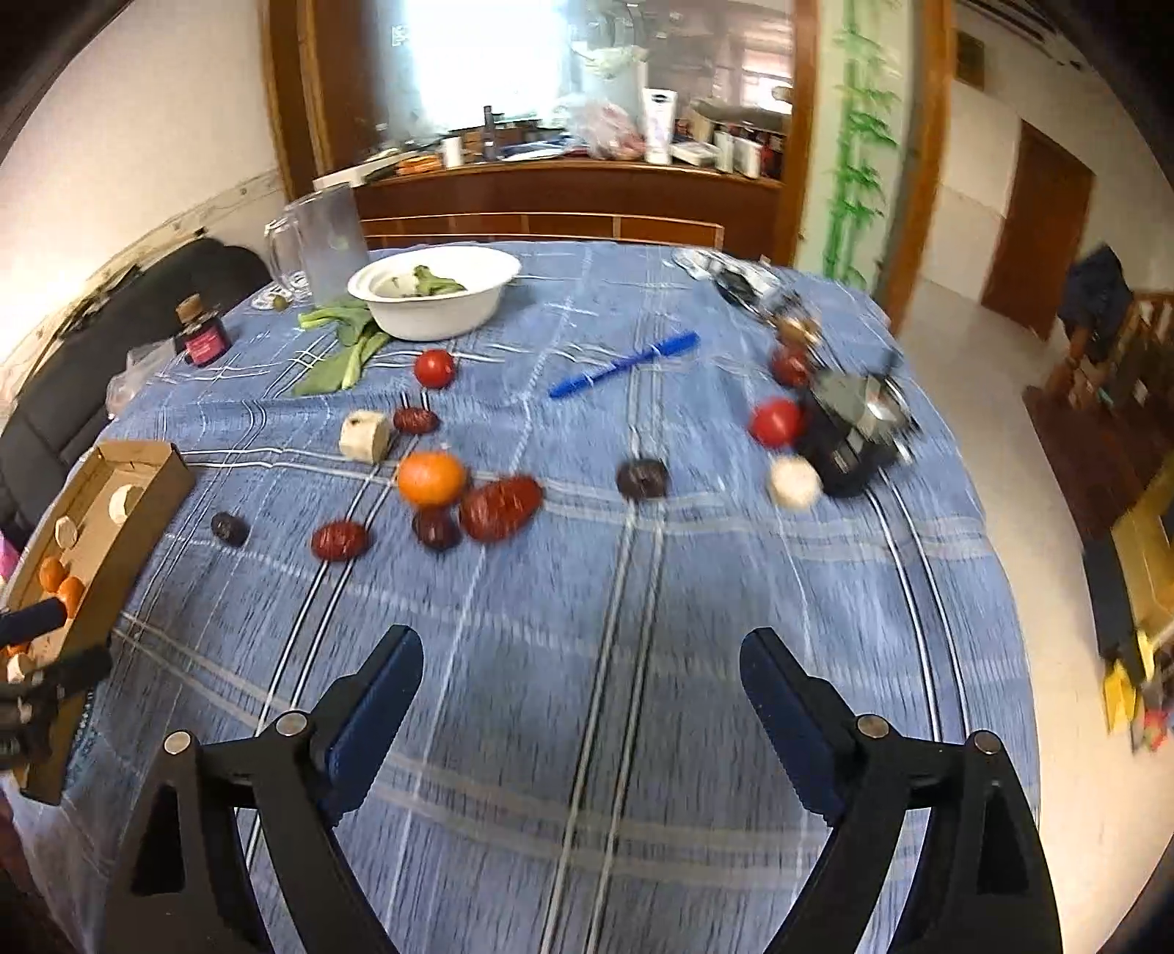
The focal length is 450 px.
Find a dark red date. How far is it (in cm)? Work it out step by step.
Pixel: (499, 508)
Endpoints: (461, 525), (543, 492)
Apparent size = sqrt((543 - 461)^2 + (525 - 492)^2) = 88 px
Actual size ≈ 4.4 cm
Depth = focal length * actual size / apparent size = 450 * 4.4 / 88 = 22.5 cm
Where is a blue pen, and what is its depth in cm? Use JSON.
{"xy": [682, 343], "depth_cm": 33.1}
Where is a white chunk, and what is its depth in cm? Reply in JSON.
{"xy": [365, 439], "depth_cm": 24.1}
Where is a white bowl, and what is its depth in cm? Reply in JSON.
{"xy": [483, 269], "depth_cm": 37.6}
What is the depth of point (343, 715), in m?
0.069
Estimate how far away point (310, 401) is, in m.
0.290
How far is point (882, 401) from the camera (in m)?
0.201
